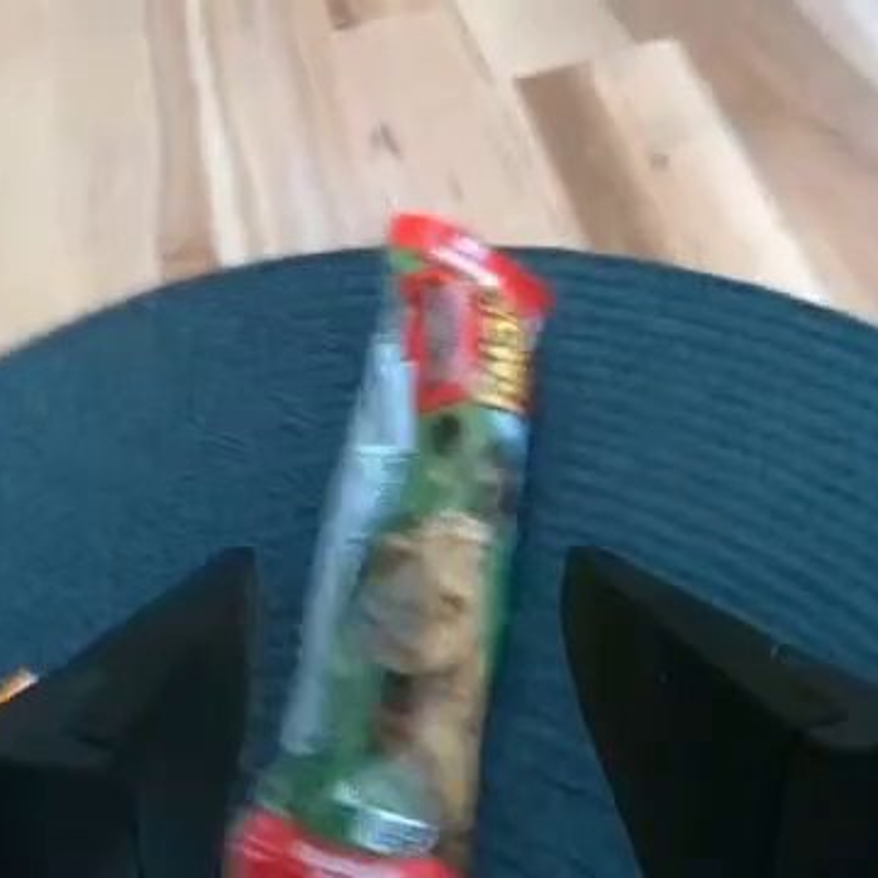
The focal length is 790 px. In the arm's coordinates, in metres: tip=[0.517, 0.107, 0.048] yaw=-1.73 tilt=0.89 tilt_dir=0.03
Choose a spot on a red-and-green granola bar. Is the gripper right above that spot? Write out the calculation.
Red-and-green granola bar: pixel (413, 549)
Going straight down, the gripper lands at: (425, 622)
Offset right in the image: about -0.001 m
Offset up in the image: about 0.012 m
Image right, in the arm's axes = (cos(yaw), sin(yaw)) = (cos(-1.73), sin(-1.73)) = (-0.159, -0.987)
Image up, in the arm's axes = (-sin(yaw), cos(yaw)) = (0.987, -0.159)
Move = offset right * image right + offset up * image up = -0.001 * (-0.159, -0.987) + 0.012 * (0.987, -0.159) = (0.012, -0.001) m
New position = tip + move = (0.517, 0.107) + (0.012, -0.001) = (0.529, 0.106) m
Length of the move = sqrt(0.012^2 + (-0.001)^2) = 0.012 m
Lined up (within 0.02 m)? 0.012 < 0.02, so yes
